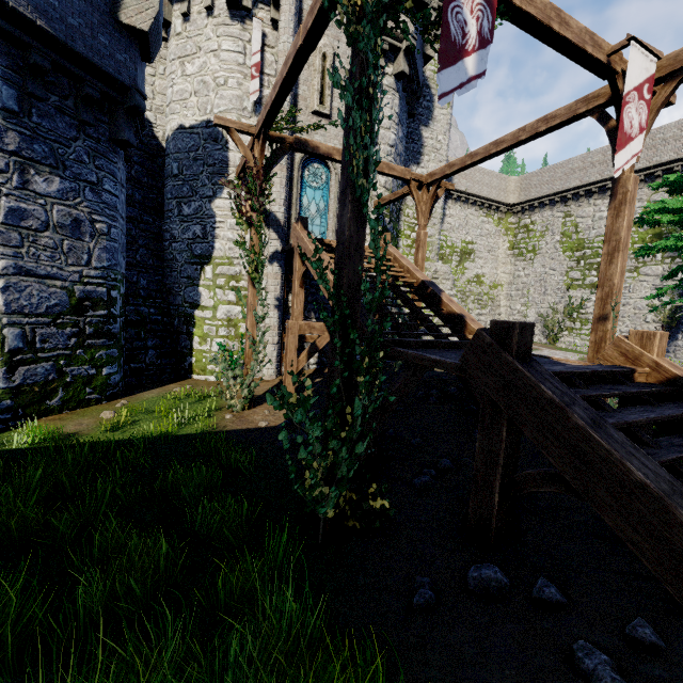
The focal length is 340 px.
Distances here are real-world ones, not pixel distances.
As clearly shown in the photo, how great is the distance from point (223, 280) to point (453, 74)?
10.4 metres

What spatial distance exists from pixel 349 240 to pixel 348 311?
0.84 metres

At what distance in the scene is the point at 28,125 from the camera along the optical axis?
7383mm

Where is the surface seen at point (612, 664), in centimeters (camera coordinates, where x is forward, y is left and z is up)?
(204, -162, -193)

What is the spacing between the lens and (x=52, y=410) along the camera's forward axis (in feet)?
27.5

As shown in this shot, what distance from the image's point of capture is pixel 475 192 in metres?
31.6

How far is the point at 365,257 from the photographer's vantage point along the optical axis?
1086 cm

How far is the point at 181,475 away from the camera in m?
5.48

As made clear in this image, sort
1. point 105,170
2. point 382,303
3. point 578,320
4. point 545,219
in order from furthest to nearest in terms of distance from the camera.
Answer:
1. point 545,219
2. point 578,320
3. point 105,170
4. point 382,303

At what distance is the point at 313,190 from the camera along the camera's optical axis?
13.9 meters

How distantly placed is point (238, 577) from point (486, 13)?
704 centimetres

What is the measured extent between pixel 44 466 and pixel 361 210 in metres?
6.87

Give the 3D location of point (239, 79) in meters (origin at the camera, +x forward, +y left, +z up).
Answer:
(12.13, 3.62, 9.31)

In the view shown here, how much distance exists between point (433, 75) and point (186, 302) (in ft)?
61.3

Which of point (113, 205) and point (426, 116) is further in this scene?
point (426, 116)

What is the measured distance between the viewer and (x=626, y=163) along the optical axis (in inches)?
226

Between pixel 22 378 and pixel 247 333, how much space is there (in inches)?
199

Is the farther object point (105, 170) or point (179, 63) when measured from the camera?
point (179, 63)

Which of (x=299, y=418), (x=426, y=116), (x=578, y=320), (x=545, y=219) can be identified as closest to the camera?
(x=299, y=418)

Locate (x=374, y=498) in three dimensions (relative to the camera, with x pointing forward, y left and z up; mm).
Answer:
(4367, -416, -2013)

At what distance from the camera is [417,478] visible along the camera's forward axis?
567 centimetres

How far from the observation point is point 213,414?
9.32 m

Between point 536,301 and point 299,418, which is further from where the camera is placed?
point 536,301
